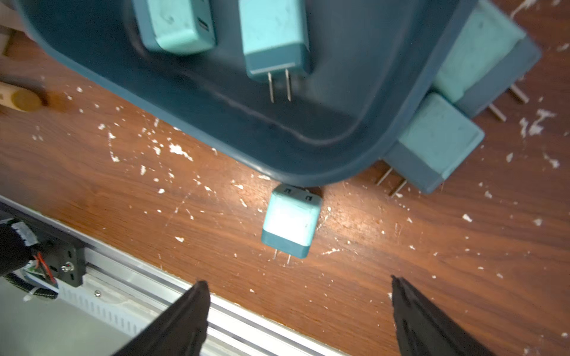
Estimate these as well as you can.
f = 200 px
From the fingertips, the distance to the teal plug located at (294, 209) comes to sixty-two millimetres.
